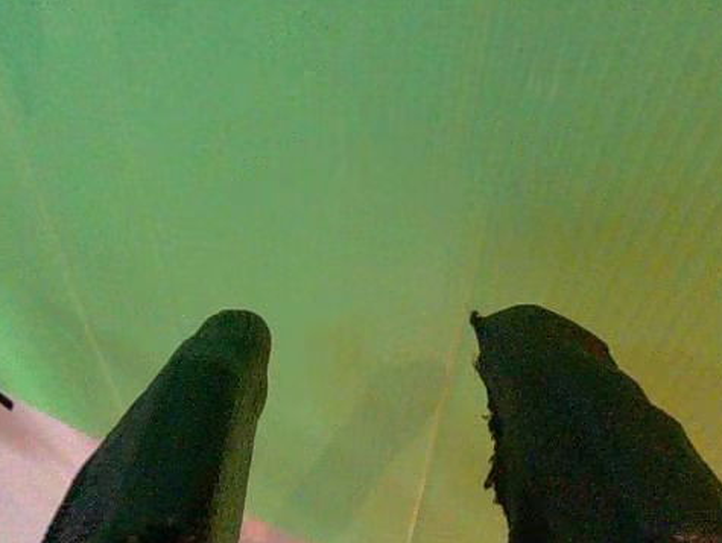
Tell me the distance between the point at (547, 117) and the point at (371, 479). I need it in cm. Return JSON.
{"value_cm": 12.1}
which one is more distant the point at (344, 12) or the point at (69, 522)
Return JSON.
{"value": "point at (344, 12)"}
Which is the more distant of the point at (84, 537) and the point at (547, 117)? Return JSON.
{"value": "point at (547, 117)"}
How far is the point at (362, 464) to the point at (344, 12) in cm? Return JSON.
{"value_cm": 12.3}
